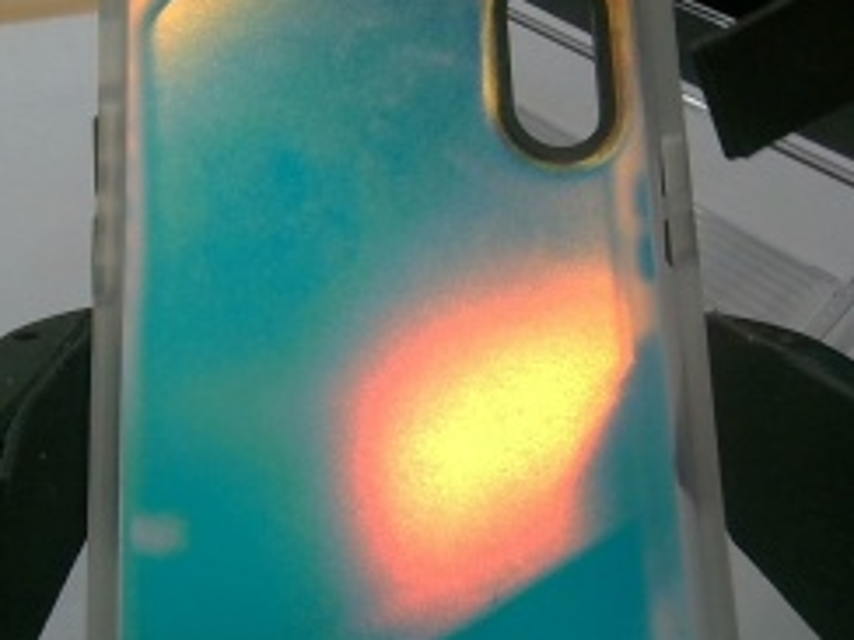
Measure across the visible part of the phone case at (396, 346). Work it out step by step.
True size ~ 6.5 cm
Opposite edges: (96, 346), (701, 346)
Apparent size = 701 - 96 = 605 px
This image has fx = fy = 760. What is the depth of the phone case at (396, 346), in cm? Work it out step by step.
Depth = focal length * true size / apparent size = 760 * 6.5 / 605 = 8.2 cm
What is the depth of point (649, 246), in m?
0.081
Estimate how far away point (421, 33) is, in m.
0.085
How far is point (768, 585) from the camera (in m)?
0.194
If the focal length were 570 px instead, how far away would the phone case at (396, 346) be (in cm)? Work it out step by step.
Depth = focal length * true size / apparent size = 570 * 6.5 / 605 = 6.1 cm
